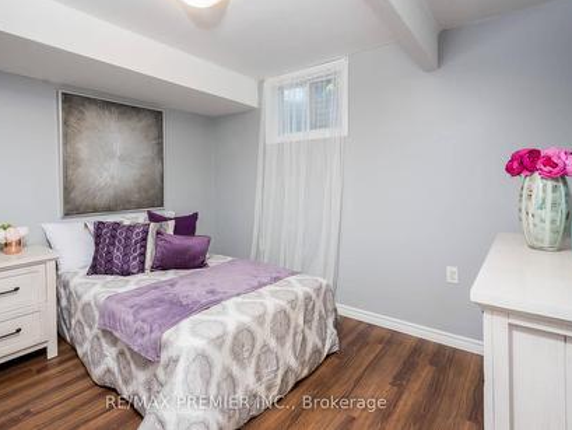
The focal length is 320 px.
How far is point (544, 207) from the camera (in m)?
1.312
